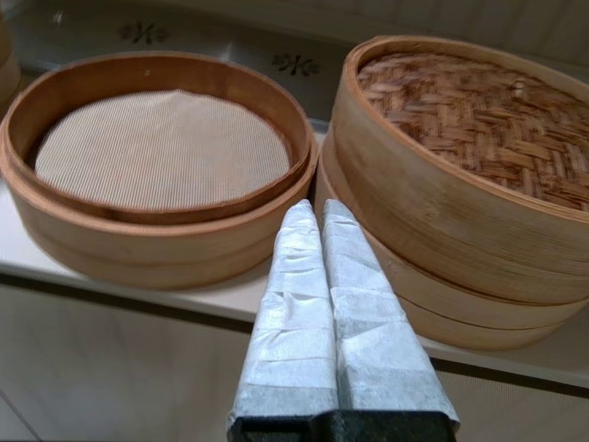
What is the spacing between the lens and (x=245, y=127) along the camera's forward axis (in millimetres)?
419

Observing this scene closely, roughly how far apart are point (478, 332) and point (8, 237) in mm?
383

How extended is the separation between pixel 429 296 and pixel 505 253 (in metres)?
0.07

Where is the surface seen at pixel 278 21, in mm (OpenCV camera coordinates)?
(-30, -367, 726)

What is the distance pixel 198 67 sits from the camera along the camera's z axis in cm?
43.9

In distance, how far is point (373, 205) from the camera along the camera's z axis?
27.8 cm

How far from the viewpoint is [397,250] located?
0.924ft

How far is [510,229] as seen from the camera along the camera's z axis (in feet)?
0.76

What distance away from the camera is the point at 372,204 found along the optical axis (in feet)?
0.92

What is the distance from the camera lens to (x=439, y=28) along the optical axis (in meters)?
0.75

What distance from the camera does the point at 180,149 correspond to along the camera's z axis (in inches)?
14.83

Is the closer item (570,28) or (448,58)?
(448,58)

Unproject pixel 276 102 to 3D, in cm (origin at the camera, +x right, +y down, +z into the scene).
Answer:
(-1.9, -12.6, 41.8)

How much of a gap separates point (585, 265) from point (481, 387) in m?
0.16

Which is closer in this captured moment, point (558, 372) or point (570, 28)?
point (558, 372)

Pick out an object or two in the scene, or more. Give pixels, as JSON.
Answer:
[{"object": "bamboo steamer lid", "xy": [507, 122]}]

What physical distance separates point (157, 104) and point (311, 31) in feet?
1.37

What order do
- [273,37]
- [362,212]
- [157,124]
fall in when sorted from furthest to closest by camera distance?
1. [273,37]
2. [157,124]
3. [362,212]
